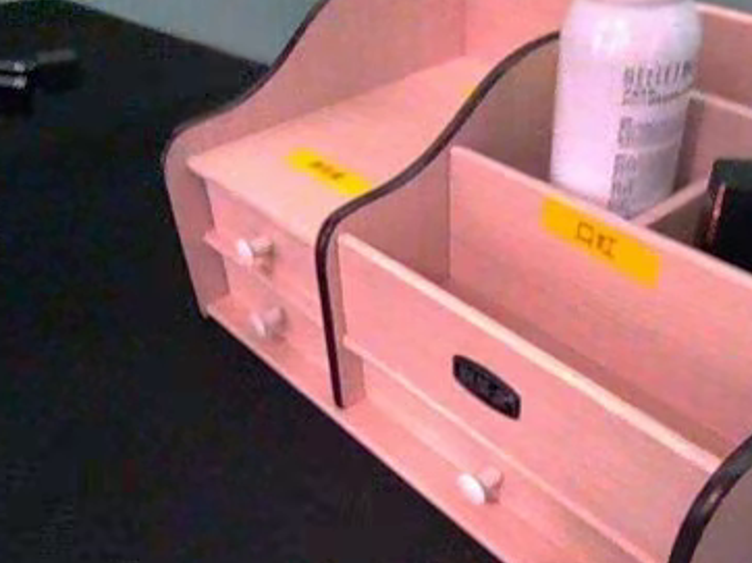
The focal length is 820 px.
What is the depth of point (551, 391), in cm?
24.0
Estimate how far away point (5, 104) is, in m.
0.374
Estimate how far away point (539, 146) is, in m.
0.347
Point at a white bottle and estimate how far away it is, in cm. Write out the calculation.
Pixel: (634, 23)
Endpoints: (562, 46), (697, 58)
Span in the image = √((697 - 562)² + (58 - 46)²) = 136 px
True span ≈ 4.2 cm
Distance from the camera = focal length · true span / span in the image = 820 · 4.2 / 136 = 25.3 cm
